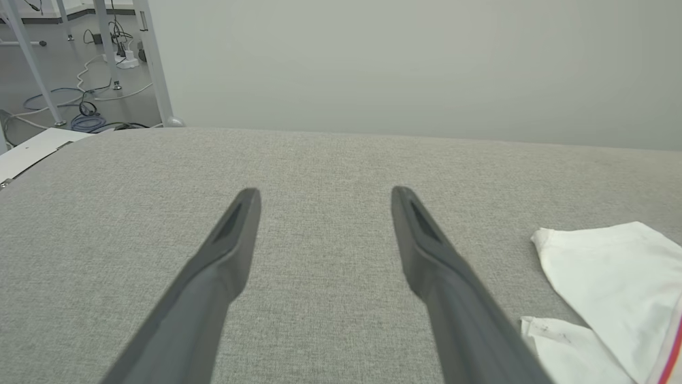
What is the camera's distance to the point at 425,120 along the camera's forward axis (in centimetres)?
67.2

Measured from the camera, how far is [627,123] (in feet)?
2.21

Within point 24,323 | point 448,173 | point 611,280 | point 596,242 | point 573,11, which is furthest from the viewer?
point 573,11

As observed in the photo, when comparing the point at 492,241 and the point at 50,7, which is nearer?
the point at 492,241

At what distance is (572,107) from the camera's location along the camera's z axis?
65.2cm

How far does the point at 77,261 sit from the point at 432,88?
59.6 cm

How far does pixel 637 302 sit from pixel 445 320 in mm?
265

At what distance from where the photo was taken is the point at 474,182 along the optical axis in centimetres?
35.4

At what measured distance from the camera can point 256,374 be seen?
0.19 metres

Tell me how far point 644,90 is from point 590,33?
174 mm

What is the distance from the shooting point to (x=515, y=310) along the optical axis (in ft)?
0.78

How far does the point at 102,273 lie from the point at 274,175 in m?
0.17

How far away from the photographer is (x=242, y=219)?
8.7 centimetres

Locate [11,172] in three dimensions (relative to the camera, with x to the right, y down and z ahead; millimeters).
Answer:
(-673, -38, 602)

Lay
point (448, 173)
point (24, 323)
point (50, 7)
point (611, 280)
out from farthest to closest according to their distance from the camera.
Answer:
point (50, 7) > point (448, 173) > point (611, 280) > point (24, 323)

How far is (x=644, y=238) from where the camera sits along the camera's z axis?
11.93 inches

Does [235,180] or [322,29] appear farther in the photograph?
[322,29]

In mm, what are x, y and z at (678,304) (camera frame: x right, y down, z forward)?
(245, 82, 252)

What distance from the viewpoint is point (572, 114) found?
661 mm

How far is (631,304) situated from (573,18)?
1.660ft

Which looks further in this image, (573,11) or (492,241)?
(573,11)

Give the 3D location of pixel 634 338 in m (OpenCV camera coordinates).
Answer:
(0.191, 0.095, 0.227)

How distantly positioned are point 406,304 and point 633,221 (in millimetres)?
251
